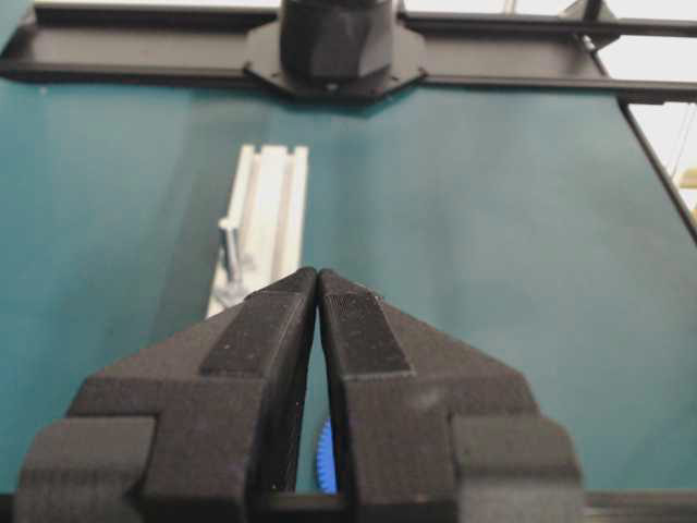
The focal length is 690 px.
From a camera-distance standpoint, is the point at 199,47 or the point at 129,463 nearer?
the point at 129,463

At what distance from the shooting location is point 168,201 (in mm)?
604

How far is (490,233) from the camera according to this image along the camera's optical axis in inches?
22.95

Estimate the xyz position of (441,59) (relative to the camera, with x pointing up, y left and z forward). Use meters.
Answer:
(0.227, -0.121, 0.795)

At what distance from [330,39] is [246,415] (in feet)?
2.104

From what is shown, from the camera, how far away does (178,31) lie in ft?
2.718

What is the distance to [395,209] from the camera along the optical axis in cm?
60.2

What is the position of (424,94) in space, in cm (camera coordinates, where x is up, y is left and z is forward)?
(17.7, -9.6, 75.3)

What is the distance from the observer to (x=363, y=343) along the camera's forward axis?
111mm

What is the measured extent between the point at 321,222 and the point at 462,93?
0.271 metres

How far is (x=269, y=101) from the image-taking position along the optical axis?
2.412 feet

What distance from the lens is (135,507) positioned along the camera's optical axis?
7.6 centimetres

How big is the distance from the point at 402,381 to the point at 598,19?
0.879 m

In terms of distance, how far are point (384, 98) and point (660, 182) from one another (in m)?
0.281

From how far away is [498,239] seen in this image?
1.898 ft

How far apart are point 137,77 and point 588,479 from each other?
59.0cm

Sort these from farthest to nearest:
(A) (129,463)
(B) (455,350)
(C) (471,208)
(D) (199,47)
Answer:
(D) (199,47) > (C) (471,208) > (B) (455,350) > (A) (129,463)

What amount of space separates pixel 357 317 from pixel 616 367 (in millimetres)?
409

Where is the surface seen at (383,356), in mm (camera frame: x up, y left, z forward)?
(-15, -7, 105)

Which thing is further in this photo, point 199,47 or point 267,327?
point 199,47

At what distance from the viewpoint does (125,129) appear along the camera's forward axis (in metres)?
0.686

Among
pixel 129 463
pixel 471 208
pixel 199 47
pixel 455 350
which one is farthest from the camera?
pixel 199 47

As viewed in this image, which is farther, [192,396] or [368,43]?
[368,43]
